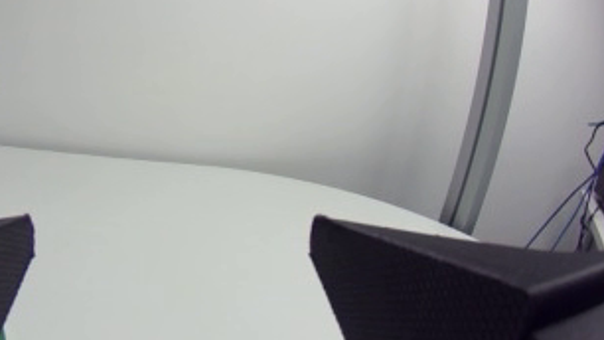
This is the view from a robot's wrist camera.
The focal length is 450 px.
Prompt: which one closer to camera, the surface at (310, 299) or the surface at (0, 137)?
Response: The surface at (310, 299)

Prompt: which one closer to camera, the surface at (200, 159) or the surface at (105, 303)?
Response: The surface at (105, 303)

Prompt: which one closer to camera, the surface at (247, 339) or the surface at (129, 70)?
Response: The surface at (247, 339)

Prompt: Please report the distance between the lens and the surface at (97, 285). In inches, please. Round it.
Response: 16 in

Prompt: Length of the straight line joining the surface at (0, 137) and the surface at (200, 159) (inches)? Round it.
Response: 15 in

